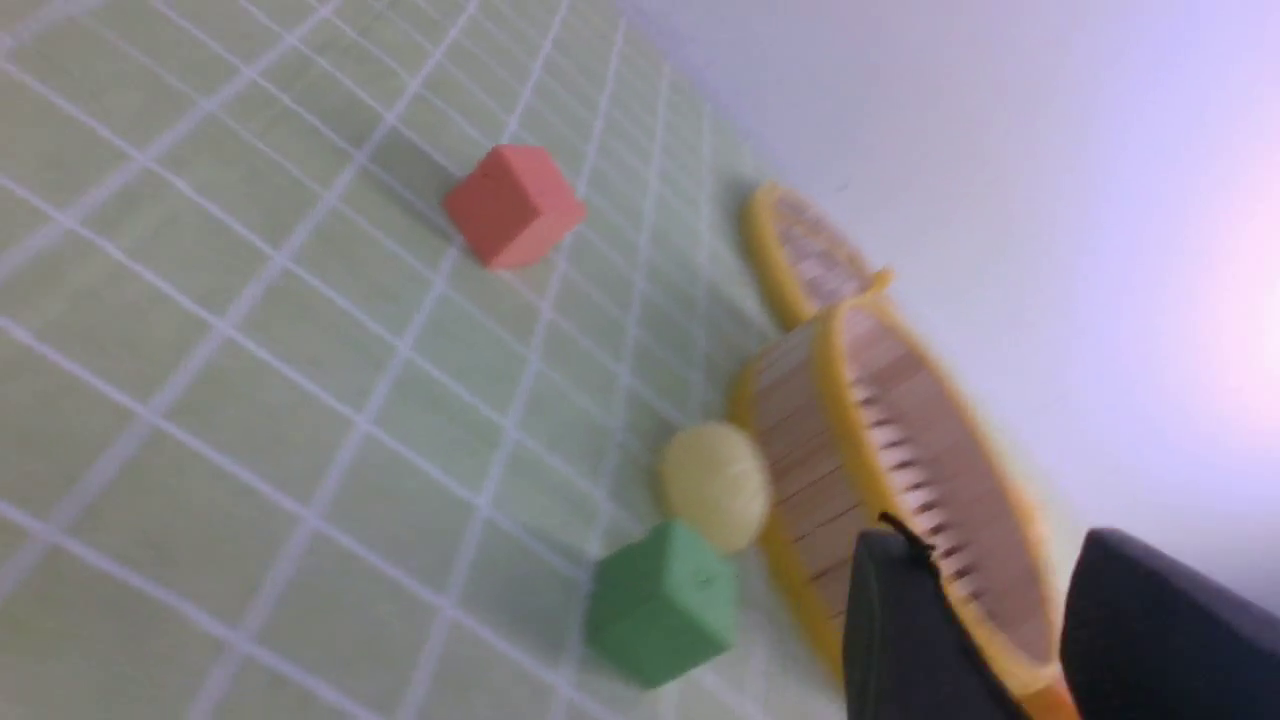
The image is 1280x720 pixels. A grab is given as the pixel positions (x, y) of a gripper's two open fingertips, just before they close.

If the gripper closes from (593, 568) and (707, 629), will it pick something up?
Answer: Yes

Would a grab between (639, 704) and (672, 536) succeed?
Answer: Yes

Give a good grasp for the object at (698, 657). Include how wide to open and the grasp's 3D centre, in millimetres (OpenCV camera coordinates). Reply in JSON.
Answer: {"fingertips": [[623, 519], [707, 701]], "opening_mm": 67, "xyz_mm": [7, 82, 314]}

